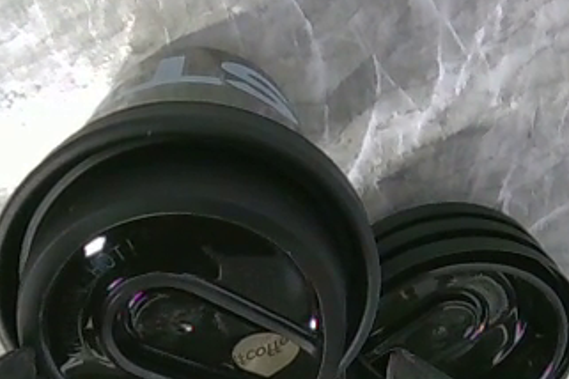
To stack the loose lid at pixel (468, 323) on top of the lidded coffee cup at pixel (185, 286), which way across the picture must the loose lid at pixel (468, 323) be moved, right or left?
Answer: Left
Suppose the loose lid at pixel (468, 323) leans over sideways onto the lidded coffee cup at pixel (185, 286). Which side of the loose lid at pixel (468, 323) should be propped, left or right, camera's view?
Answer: Left
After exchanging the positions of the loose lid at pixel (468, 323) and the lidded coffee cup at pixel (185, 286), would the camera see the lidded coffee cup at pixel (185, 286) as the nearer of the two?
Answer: No
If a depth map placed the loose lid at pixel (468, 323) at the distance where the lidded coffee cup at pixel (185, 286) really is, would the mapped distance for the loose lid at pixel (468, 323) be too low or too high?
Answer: Too low
